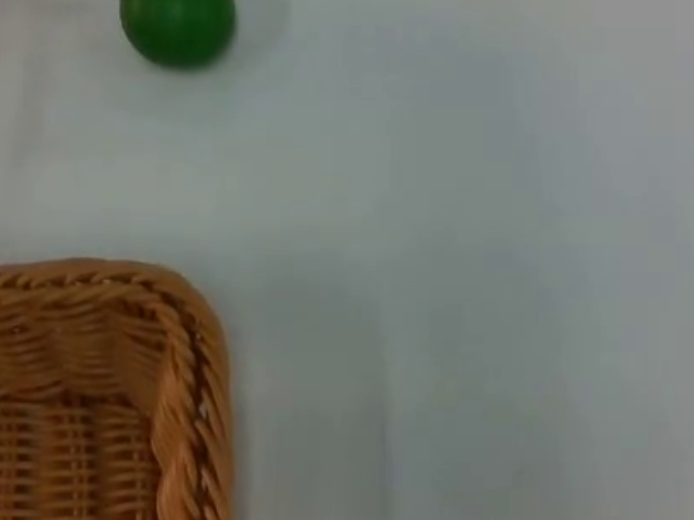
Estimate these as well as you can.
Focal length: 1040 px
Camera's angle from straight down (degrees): 25
